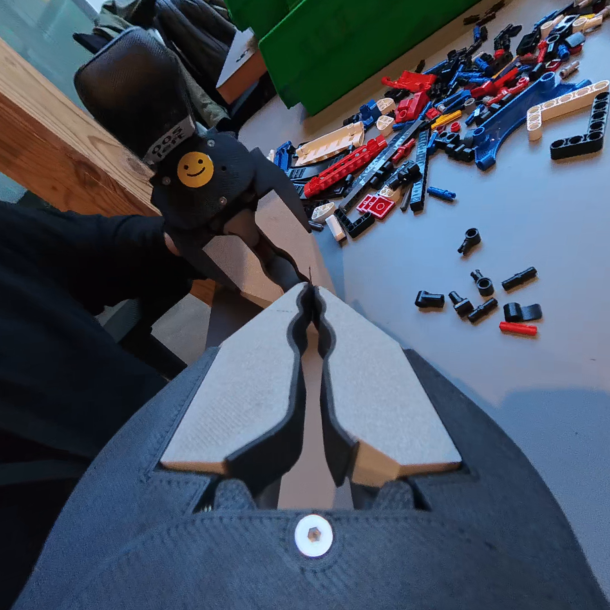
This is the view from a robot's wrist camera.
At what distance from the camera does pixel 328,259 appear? 26.9 centimeters
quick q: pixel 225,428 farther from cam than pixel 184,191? no
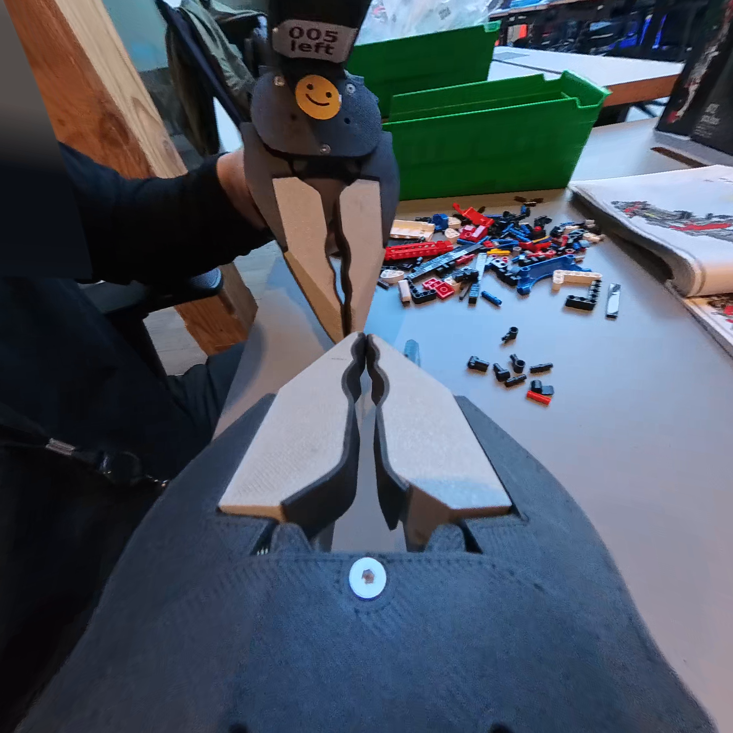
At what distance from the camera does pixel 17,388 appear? 20.2 centimeters
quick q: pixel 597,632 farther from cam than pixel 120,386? no
